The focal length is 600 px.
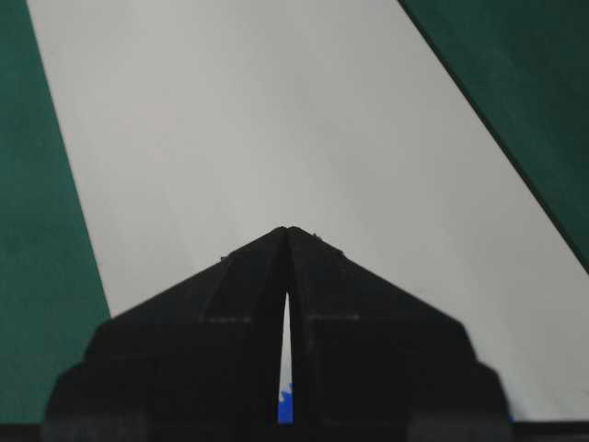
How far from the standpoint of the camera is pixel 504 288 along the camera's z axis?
28.7 centimetres

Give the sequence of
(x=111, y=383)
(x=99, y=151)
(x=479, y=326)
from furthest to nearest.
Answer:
(x=99, y=151) > (x=479, y=326) > (x=111, y=383)

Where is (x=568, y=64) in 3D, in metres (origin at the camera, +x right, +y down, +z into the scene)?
(0.165, -0.098, 0.356)

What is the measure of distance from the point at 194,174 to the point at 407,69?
139 millimetres

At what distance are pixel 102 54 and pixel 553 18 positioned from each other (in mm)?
289

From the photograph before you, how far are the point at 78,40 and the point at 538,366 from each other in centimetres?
34.2

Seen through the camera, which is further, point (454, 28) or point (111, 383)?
point (454, 28)

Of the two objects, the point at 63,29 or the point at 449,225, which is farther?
the point at 63,29

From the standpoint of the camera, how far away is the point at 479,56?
0.367 metres

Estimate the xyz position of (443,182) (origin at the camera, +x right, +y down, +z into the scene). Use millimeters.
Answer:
(81, -25, 316)

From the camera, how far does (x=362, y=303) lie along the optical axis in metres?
0.094

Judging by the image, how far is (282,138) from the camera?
0.343 metres

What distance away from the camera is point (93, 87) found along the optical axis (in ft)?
1.247

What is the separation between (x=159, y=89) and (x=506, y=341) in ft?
0.811

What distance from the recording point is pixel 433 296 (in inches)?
11.41

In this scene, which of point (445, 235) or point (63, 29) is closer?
point (445, 235)

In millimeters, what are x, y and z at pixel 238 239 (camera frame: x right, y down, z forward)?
(-28, 5, 318)

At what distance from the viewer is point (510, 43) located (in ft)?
1.209

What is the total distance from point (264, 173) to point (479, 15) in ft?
0.584

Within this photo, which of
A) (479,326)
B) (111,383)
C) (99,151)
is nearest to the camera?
(111,383)

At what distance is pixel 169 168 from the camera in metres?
0.344

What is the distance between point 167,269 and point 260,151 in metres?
0.085

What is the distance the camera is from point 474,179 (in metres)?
0.315
